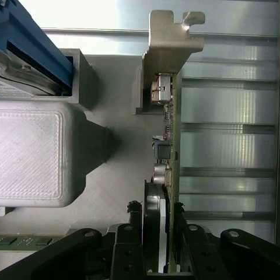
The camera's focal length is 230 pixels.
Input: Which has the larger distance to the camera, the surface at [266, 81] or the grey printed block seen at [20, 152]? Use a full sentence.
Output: In this photo, of the surface at [266, 81] and the grey printed block seen at [20, 152], the more distant one is the surface at [266, 81].
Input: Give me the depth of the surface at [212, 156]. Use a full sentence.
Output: Relative to the camera, the surface at [212, 156] sits at a depth of 203 mm.
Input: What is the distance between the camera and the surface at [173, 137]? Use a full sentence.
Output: The surface at [173, 137] appears at a camera distance of 121 mm.
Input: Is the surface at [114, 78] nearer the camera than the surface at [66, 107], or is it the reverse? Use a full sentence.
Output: Of the surface at [114, 78] and the surface at [66, 107], nearest the camera position is the surface at [66, 107].
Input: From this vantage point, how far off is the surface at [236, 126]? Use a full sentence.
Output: The surface at [236, 126] has a depth from the camera of 202 mm.
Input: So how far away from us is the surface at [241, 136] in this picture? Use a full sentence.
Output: Judging by eye, the surface at [241, 136] is 202 mm from the camera.
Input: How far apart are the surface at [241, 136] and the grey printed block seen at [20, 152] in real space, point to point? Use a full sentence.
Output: The distance separating the surface at [241, 136] and the grey printed block seen at [20, 152] is roughly 187 mm.
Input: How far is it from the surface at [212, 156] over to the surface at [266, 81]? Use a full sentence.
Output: Taking depth into account, the surface at [212, 156] and the surface at [266, 81] are 81 mm apart.
